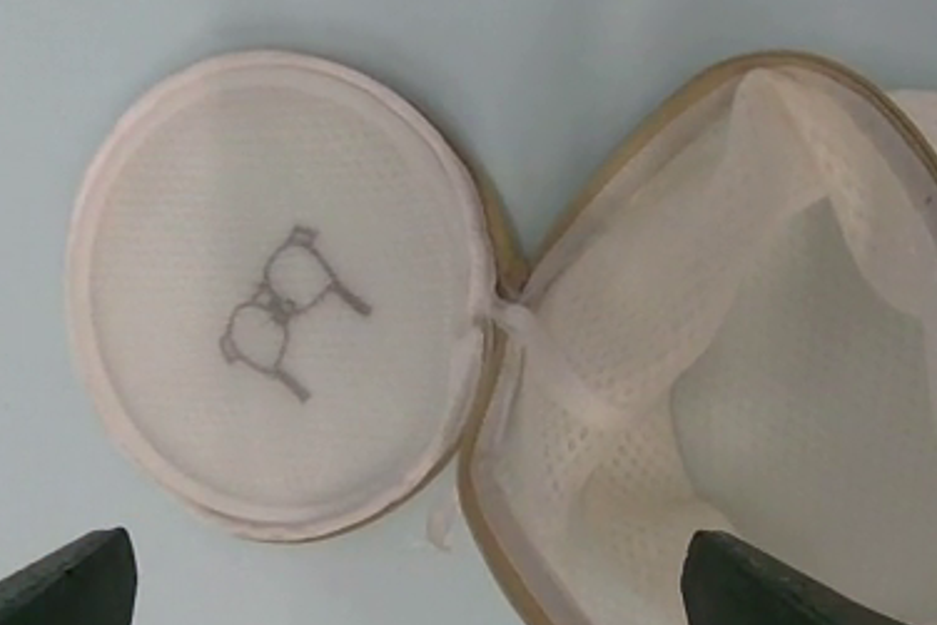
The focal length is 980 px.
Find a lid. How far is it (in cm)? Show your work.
Pixel: (285, 277)
Edges: (238, 532), (317, 61)
Apparent span = sqrt((317 - 238)**2 + (532 - 61)**2) = 478 px
True span ~ 16.2 cm
Depth = focal length * true span / apparent span = 980 * 16.2 / 478 = 33.2 cm
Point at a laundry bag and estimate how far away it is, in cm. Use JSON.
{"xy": [828, 322], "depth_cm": 27.2}
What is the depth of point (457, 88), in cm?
29.9
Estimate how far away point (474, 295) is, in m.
0.30
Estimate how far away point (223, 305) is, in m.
0.34
